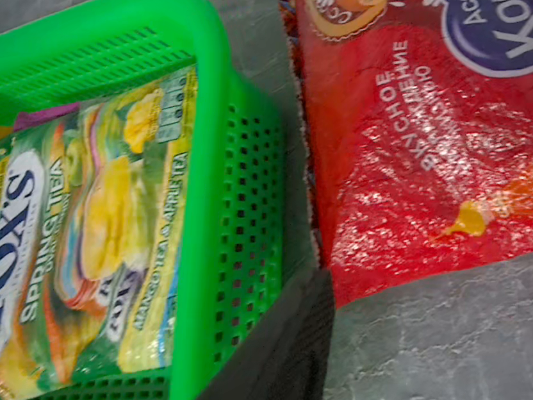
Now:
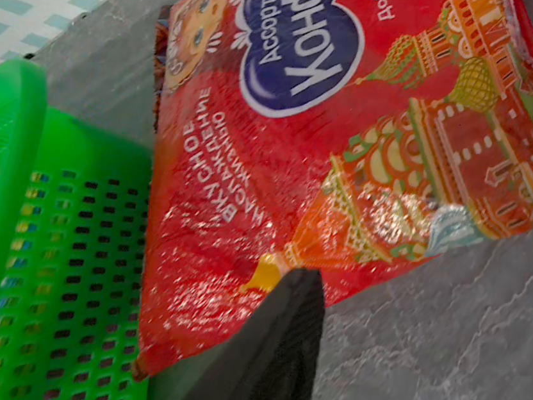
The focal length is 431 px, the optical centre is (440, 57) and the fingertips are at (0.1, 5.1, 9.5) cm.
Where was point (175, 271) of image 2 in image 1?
[373, 214]
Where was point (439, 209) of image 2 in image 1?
out of view
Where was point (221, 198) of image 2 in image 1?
[420, 148]
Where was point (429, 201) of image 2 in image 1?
out of view
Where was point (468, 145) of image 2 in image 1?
out of view
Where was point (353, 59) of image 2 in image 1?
out of view
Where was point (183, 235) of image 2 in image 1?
[381, 181]
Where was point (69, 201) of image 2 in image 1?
[234, 136]
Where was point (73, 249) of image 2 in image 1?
[239, 184]
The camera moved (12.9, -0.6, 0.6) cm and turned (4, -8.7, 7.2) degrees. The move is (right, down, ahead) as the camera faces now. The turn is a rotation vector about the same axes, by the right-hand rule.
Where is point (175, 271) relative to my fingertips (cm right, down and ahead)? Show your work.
In image 1: (373, 214)
Lens distortion: small
Corrected for the turn = (373, 214) rotated by (-4, 8.7, -7.2) degrees = (460, 251)
Disparity in x = 460 − 175 = 285 px
Pixels from centre = 460 − 440 = 20 px
Depth = (focal length × move right − pixels from centre × move ahead) / disparity = (431 × 12.9 − 20 × 0.6) / 285 = (5559.9 − 12) / 285 = 5547.9 / 285 = 19.5 cm
Right of the camera ≈ -12.0 cm
Down from the camera ≈ 9.1 cm
Offset = (right, down, depth) − fingertips = (-12.0, 9.1, 19.5) − (0.1, 5.1, 9.5) = (-12.1, 4.0, 10.0) cm
Is that point where the fingertips would close? no
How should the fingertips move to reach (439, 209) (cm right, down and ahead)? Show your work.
In image 1: out of view, so can't triangulate
Estimated depth ≈ 15.2 cm
Right of the camera ≈ 0.0 cm
Down from the camera ≈ 5.0 cm
Offset = (right, down, depth) − fingertips = (0.0, 5.0, 15.2) − (0.1, 5.1, 9.5) = (-0.1, -0.1, 5.7) cm
Is that point where the fingertips would close? no
